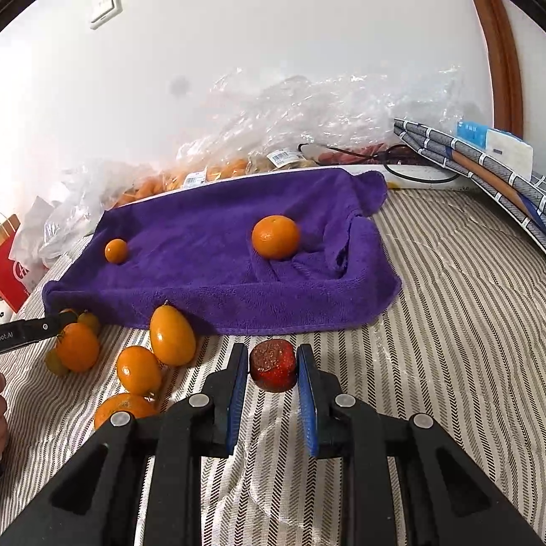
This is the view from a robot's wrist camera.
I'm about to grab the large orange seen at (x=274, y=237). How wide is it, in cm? 4.0cm
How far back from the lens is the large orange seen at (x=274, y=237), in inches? 8.0in
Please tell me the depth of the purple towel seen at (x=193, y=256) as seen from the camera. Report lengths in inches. 10.1in
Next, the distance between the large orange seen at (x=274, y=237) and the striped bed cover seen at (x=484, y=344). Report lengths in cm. 17.6cm
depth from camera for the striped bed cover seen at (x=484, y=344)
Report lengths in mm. 124mm
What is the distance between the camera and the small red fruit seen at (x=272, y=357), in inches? 4.3in
